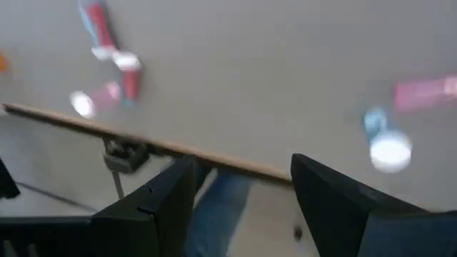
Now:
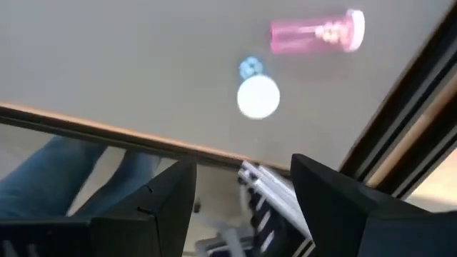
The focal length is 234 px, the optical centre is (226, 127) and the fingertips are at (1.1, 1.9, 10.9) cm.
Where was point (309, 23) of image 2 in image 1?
[435, 83]
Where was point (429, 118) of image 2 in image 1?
out of view
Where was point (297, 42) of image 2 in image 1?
[423, 99]
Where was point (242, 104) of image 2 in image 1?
[376, 160]
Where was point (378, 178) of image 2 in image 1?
out of view
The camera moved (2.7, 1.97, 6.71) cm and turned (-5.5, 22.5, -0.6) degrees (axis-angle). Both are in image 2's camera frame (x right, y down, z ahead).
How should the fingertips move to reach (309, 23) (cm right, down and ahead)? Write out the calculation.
In image 1: (435, 83)
Lens distortion: small
Without the rotation = (435, 83) rotated by (5.5, -22.5, 0.6) degrees = (310, 72)
Parallax in y = 72 − 23 = 49 px
Pixels from centre = 72 − 127 = -55 px
Depth = (focal length × move down − pixels from centre × move ahead) / parallax = (234 × 1.97 − (-55) × 6.71) / 49 = (460.98 − (-369.05)) / 49 = 830.03 / 49 = 16.9 cm
Right of the camera = (x − centre x) × depth / focal length = (309 − 226) × 16.9 / 234 = 6.0 cm
Down from the camera = (y − centre y) × depth / focal length = (23 − 127) × 16.9 / 234 = -7.5 cm
From the fingertips = (right, down, depth) − fingertips = (6.0, -7.5, 16.9) − (1.1, 1.9, 10.9) = (4.9, -9.4, 6.0) cm
If I closed now, would that point be between the fingertips? no
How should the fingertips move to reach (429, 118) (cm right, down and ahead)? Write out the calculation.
In image 1: out of view, so can't triangulate
Estimated depth ≈ 19.9 cm
Right of the camera ≈ 17.5 cm
Down from the camera ≈ -0.8 cm
From the fingertips = (right, down, depth) − fingertips = (17.5, -0.8, 19.9) − (1.1, 1.9, 10.9) = (16.4, -2.7, 9.0) cm
If I closed now, would that point be between the fingertips? no
